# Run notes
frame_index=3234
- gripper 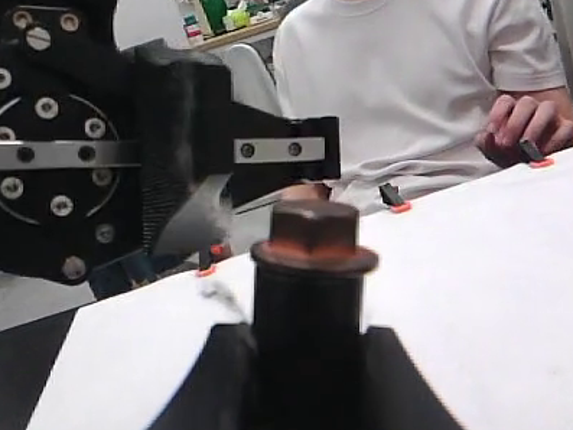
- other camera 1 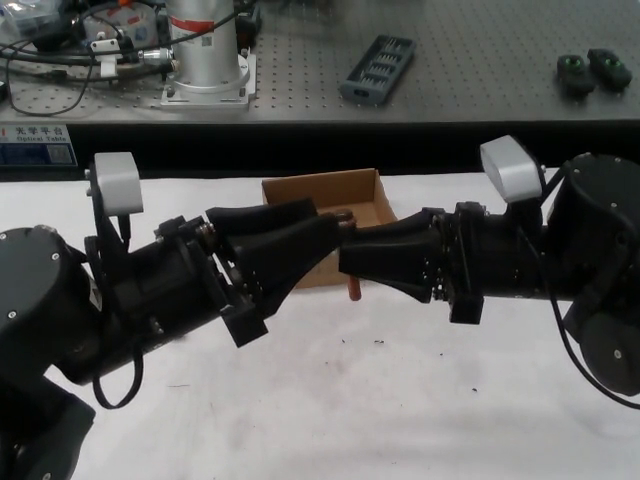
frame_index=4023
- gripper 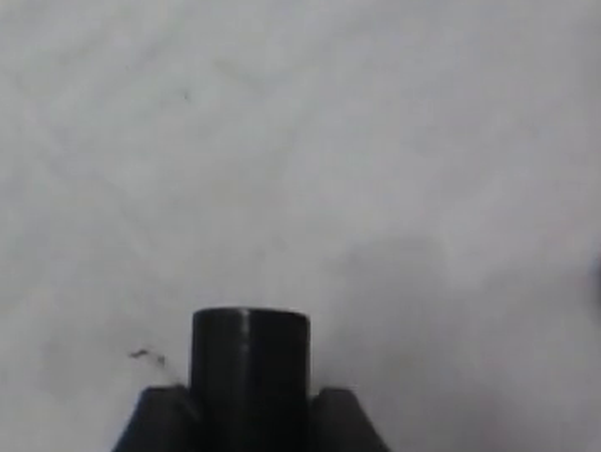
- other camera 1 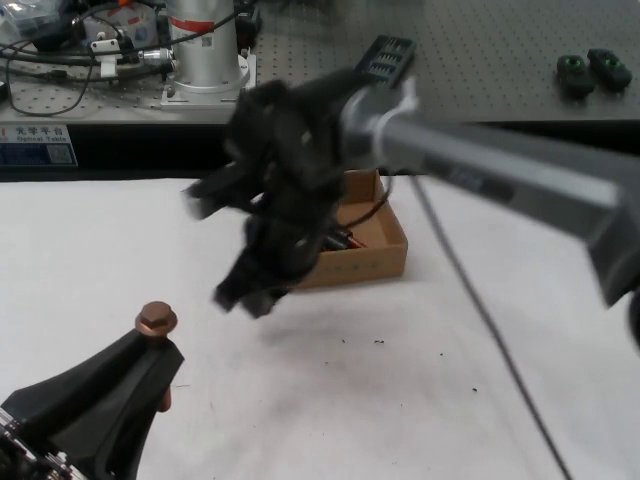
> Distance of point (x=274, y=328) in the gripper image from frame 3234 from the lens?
10.8 cm
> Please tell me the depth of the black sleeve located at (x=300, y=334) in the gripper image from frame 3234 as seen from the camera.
10.7 cm
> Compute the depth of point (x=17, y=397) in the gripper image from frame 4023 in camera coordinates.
16.1 cm
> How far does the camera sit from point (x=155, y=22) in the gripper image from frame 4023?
15.4 cm
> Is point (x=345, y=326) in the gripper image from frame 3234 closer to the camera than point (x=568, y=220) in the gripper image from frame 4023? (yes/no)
yes
